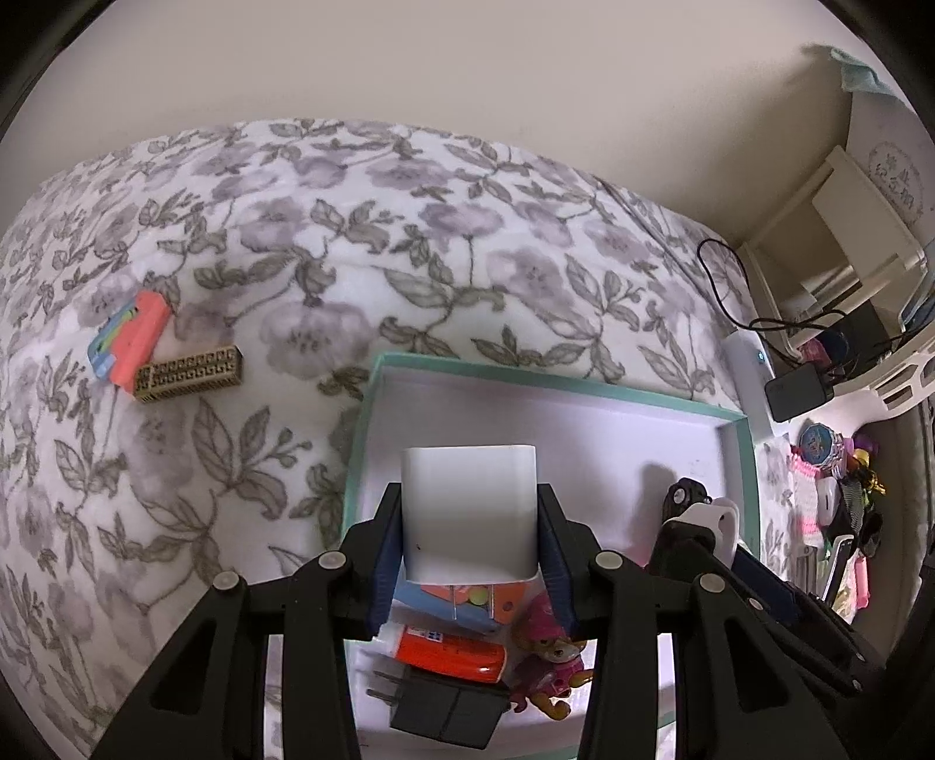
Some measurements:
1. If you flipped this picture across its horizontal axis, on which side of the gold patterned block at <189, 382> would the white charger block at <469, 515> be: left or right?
Right.
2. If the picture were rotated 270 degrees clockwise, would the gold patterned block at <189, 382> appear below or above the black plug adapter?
Below.
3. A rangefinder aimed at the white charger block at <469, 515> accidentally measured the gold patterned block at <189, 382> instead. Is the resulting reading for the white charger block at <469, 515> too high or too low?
Too high.
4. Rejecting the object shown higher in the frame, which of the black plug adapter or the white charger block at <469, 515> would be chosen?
The black plug adapter.
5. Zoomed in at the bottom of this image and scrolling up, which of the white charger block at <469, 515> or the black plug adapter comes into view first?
The black plug adapter.
